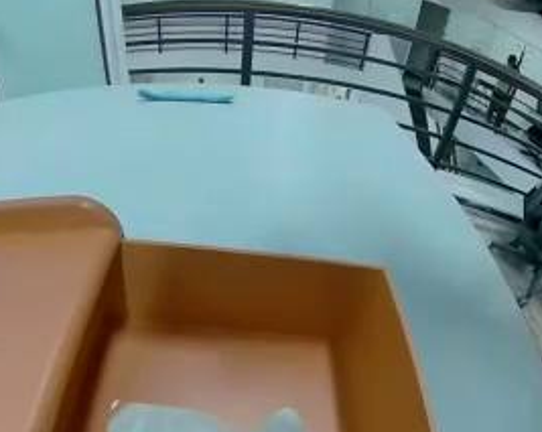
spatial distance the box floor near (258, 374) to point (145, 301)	0.07 m.
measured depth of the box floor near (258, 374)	0.14 m.
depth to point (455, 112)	1.79 m.
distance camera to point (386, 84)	3.24 m.
